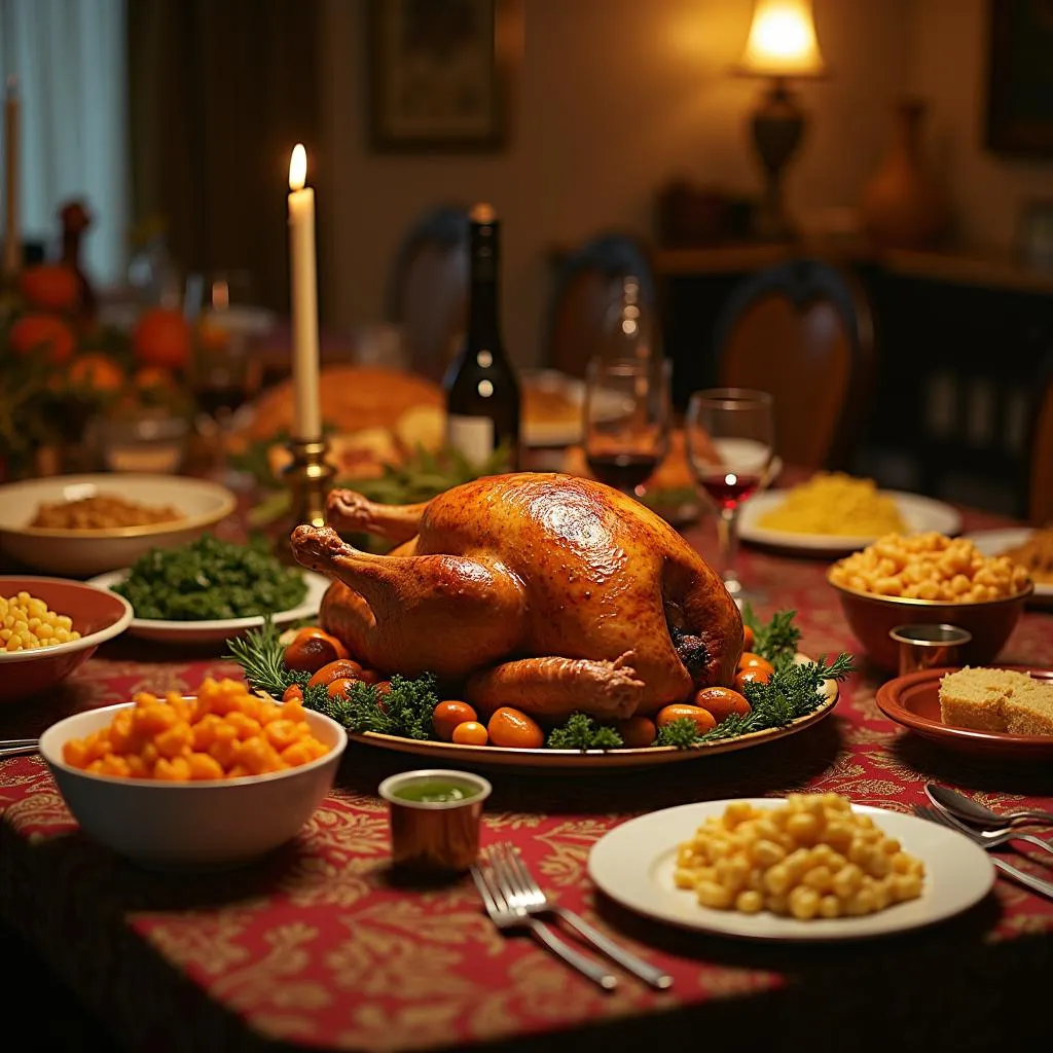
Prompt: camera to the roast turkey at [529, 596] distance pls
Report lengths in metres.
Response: Looks like 1.876 m.

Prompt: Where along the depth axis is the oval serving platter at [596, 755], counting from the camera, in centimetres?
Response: The camera is 180.6 cm from the oval serving platter at [596, 755].

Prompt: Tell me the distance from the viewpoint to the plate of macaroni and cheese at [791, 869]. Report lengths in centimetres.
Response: The plate of macaroni and cheese at [791, 869] sits about 159.2 cm away.

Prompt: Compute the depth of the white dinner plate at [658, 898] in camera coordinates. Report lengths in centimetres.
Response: Roughly 162.1 cm from the viewpoint.

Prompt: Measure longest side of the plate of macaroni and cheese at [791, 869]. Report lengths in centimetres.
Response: Maybe 26.4 cm.

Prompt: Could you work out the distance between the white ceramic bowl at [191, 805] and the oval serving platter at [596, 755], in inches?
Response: I get 12.6 in.

